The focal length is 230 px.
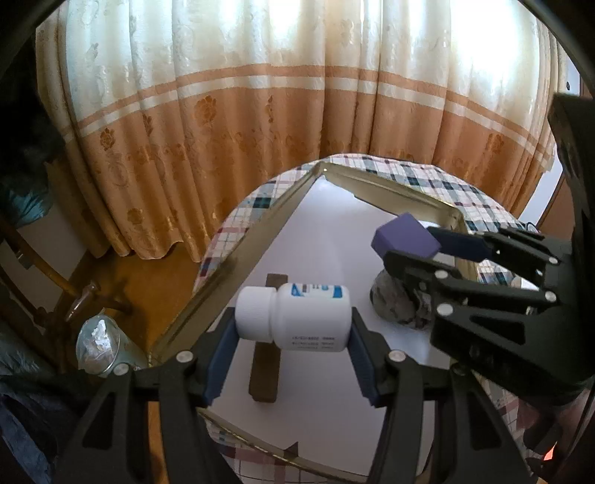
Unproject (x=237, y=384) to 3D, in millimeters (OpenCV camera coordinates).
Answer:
(-37, 88, 134)

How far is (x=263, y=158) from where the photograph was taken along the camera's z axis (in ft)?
1.86

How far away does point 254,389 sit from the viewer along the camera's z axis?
0.11 meters

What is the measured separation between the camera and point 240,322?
0.10 metres

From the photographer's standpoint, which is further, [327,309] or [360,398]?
[360,398]

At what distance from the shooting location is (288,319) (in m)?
0.10

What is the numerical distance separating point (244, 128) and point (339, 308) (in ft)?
2.06

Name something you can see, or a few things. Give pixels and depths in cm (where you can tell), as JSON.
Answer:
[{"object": "white pill bottle", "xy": [294, 317], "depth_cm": 10.0}, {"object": "tray", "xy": [231, 261], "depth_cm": 16.5}, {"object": "purple block", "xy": [405, 236], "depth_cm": 14.2}, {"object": "glass jar", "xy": [99, 346]}]

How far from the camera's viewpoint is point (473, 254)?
117 millimetres

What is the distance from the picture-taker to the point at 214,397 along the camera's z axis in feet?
0.23

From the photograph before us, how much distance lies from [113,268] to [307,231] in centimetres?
115.6

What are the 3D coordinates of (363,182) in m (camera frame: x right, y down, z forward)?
(0.093, -0.093, 0.271)

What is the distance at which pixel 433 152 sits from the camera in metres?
0.49

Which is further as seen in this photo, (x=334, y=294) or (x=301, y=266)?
(x=301, y=266)

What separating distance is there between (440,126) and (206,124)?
632mm

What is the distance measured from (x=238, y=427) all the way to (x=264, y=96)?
58.9 centimetres

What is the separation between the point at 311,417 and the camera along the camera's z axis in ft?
0.40

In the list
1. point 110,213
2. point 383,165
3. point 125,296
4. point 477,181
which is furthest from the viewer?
point 125,296
